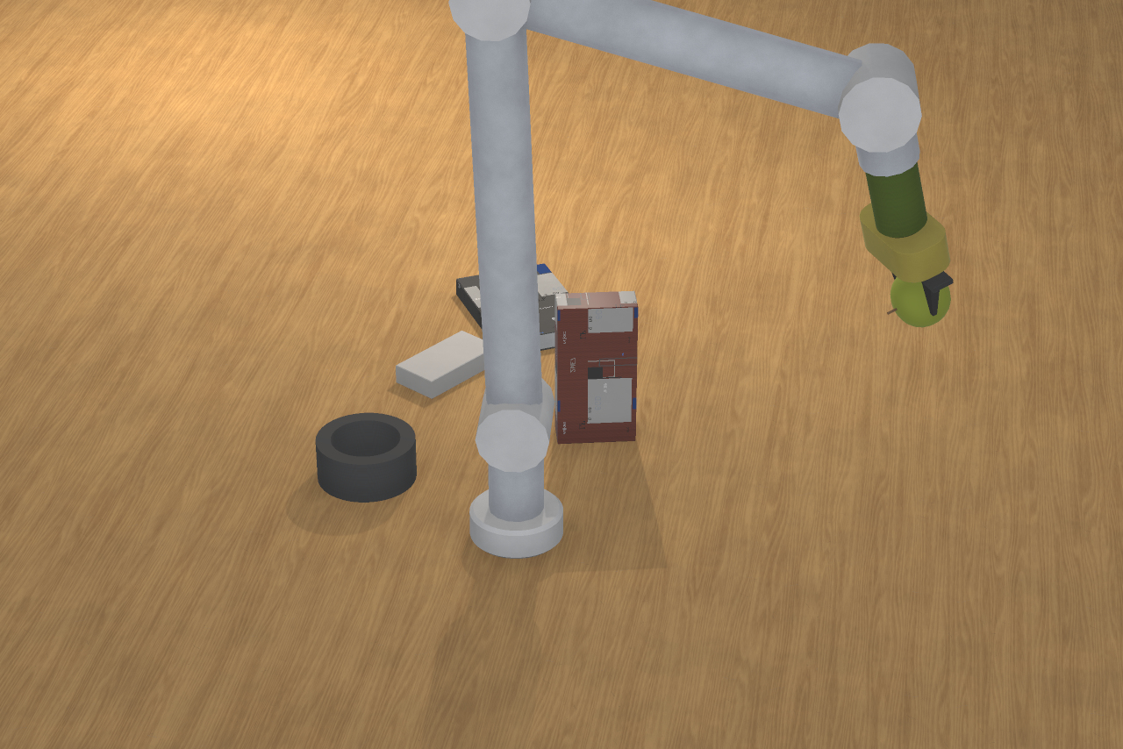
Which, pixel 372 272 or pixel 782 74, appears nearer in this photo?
pixel 782 74

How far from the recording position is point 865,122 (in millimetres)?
2225

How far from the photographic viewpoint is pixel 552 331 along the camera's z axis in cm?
291.7

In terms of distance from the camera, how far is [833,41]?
3.767m

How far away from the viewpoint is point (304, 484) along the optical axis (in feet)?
8.742

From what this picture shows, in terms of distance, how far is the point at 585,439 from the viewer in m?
2.737

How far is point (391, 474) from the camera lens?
2.627 meters

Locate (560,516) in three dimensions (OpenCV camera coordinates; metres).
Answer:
(-0.001, 0.148, 2.552)

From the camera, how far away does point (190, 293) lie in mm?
3050

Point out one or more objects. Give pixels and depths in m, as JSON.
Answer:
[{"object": "box", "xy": [442, 365], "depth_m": 2.844}]

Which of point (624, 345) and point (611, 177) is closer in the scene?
point (624, 345)

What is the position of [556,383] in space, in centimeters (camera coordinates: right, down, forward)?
(-0.5, 1.0, 271.2)

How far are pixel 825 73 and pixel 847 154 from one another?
3.899 ft

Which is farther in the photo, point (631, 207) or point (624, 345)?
point (631, 207)

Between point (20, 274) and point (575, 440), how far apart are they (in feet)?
2.662

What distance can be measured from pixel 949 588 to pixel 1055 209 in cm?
91.9

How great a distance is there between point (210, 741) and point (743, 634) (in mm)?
536

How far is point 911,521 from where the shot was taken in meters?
2.602
